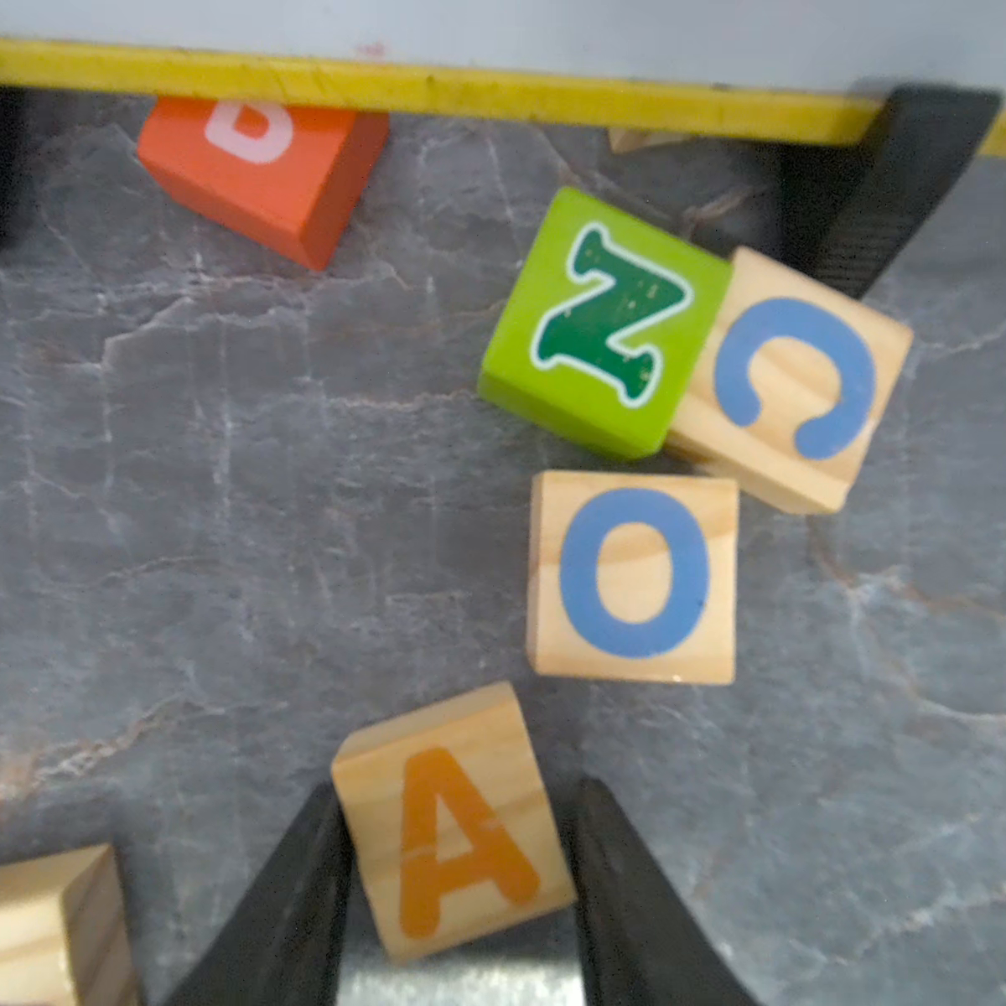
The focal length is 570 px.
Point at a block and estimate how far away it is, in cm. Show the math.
Location: (453, 828)
Edge pixels: (356, 852), (546, 793)
Apparent size = √((546 - 356)² + (852 - 793)²) = 199 px
Real size ≈ 3.0 cm
Depth = focal length × real size / apparent size = 570 × 3.0 / 199 = 8.6 cm
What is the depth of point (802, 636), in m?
0.100
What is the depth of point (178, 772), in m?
0.099
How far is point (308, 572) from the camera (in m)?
0.101
